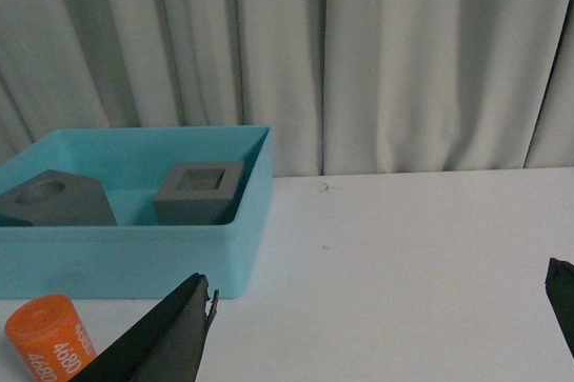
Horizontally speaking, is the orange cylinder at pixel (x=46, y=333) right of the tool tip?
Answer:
Nope.
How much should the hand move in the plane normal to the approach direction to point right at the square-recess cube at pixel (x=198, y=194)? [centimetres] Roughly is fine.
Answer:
It's 16 centimetres left and 18 centimetres down in the gripper's frame.
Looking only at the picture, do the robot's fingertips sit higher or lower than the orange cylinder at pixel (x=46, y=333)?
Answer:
The robot's fingertips are higher in the picture.
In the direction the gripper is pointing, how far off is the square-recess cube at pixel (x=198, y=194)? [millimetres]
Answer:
Close to 330 millimetres.
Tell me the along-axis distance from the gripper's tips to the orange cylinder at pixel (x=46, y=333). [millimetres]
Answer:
That'd be 142 millimetres.
